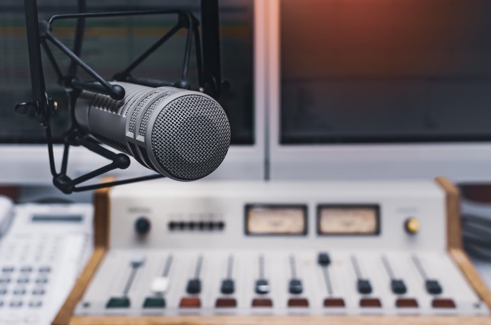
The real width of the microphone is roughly 0.06 m.
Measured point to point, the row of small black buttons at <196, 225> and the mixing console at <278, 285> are 0.13 m apart.
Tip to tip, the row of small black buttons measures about 0.06 m.
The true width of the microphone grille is 0.06 m.
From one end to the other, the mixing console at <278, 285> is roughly 0.38 m.
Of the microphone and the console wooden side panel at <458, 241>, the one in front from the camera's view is the microphone.
